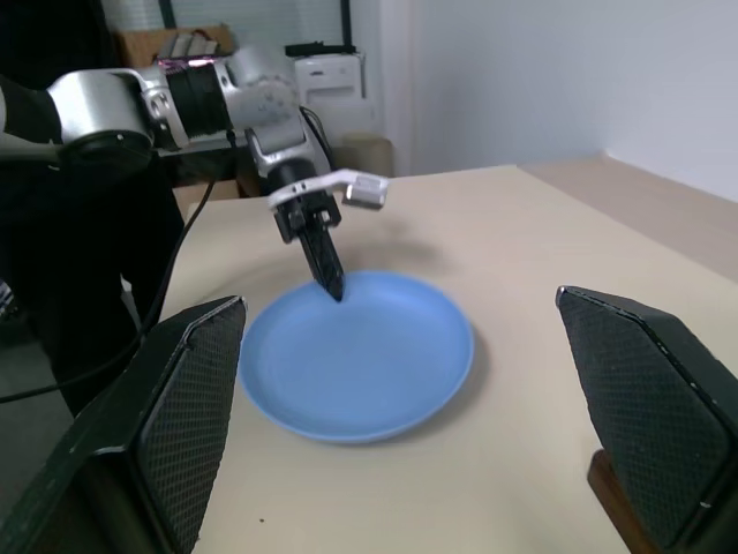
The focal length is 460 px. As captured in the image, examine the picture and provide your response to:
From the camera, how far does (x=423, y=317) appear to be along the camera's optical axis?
1.362 ft

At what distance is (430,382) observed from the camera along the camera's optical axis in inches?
13.73

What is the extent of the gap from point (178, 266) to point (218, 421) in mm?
559

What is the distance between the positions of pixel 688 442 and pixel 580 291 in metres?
0.038

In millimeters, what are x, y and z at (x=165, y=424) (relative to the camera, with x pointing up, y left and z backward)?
(-21, 28, -63)

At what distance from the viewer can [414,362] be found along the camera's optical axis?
37.2cm

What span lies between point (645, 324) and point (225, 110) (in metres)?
0.395

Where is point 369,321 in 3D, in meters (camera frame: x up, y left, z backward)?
(-0.042, -0.006, -0.428)

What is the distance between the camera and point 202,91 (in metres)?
0.386

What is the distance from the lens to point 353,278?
46.3 centimetres

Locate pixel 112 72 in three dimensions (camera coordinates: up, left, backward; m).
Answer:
(0.167, 0.205, -0.365)

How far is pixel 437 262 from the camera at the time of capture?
53.5cm

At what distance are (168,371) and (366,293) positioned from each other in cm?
38.7

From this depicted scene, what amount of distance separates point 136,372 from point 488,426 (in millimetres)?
292

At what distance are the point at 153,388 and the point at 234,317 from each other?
3.2 cm

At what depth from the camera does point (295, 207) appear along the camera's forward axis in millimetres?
427

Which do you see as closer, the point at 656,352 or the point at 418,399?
the point at 656,352

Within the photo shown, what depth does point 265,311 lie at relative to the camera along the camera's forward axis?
437 millimetres

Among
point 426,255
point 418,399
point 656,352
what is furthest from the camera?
point 426,255

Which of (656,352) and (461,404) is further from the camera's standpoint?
(461,404)

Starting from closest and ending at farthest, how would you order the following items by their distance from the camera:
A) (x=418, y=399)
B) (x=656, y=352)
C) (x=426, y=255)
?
(x=656, y=352) → (x=418, y=399) → (x=426, y=255)

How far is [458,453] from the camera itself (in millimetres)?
299
